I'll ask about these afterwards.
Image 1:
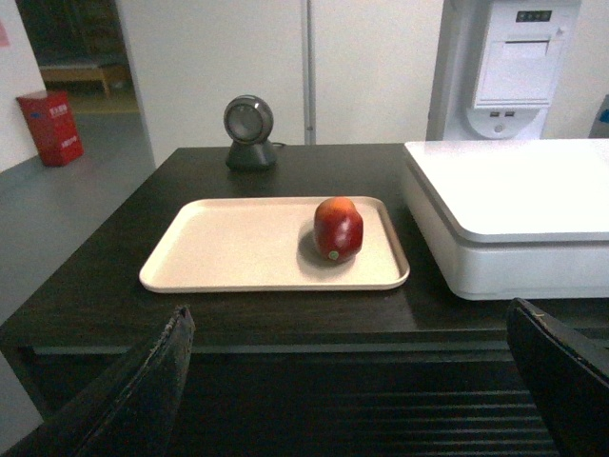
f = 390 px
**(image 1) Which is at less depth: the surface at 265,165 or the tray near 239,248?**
tray near 239,248

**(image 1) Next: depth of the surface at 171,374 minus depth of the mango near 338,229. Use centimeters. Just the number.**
-34.0

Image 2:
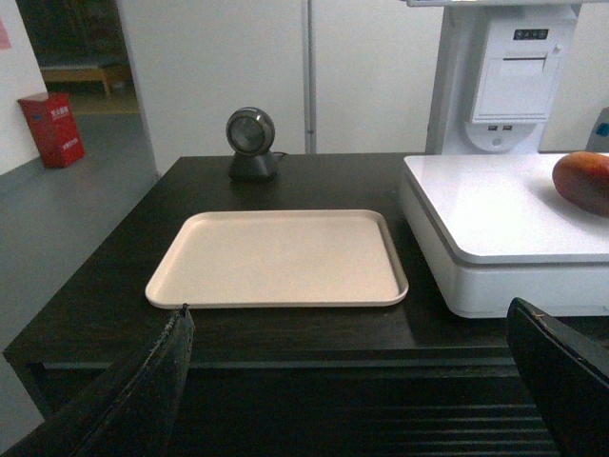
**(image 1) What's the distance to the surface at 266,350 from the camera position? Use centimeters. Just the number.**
36.3

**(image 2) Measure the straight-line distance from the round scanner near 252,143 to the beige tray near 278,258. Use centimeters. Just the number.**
31.0

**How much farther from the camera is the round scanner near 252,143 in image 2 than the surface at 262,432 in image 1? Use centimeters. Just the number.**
32.6

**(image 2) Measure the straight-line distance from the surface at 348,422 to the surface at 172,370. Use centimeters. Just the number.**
35.1

